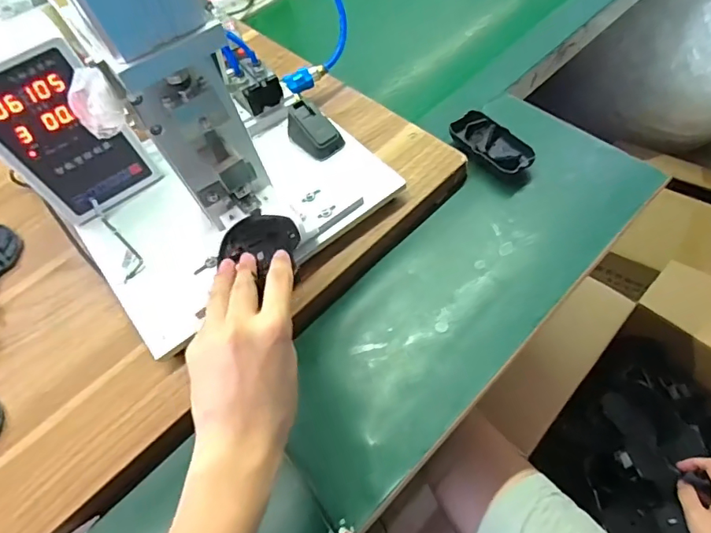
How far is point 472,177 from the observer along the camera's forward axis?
0.60m

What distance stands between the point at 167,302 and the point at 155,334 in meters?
0.04

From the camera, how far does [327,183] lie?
547mm

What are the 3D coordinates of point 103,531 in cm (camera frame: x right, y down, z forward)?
(-21.5, 23.0, 45.7)

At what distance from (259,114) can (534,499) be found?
54.4 cm

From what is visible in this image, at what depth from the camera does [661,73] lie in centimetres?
107.3

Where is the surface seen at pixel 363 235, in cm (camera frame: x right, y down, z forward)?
(1.1, -3.4, 54.5)

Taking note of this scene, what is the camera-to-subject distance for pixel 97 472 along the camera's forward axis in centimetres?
46.9

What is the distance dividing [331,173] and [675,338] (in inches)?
26.57

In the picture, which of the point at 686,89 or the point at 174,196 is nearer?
the point at 174,196

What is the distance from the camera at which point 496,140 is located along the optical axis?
59.3cm

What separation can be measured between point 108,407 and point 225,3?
28.87 inches

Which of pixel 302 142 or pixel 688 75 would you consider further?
pixel 688 75

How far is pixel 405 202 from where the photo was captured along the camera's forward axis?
1.827 ft

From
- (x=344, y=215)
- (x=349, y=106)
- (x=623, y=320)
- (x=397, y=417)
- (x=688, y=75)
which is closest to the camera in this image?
(x=397, y=417)

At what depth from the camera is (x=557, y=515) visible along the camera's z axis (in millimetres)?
517

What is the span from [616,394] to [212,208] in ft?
2.44

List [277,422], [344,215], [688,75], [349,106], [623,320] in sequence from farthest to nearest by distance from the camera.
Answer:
[688,75]
[623,320]
[349,106]
[344,215]
[277,422]

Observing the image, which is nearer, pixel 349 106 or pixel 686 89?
pixel 349 106

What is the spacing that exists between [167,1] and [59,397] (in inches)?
14.98

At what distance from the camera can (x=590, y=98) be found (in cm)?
131.3

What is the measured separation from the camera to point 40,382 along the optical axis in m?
0.52

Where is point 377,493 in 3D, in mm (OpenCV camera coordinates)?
(21, 199, 433)
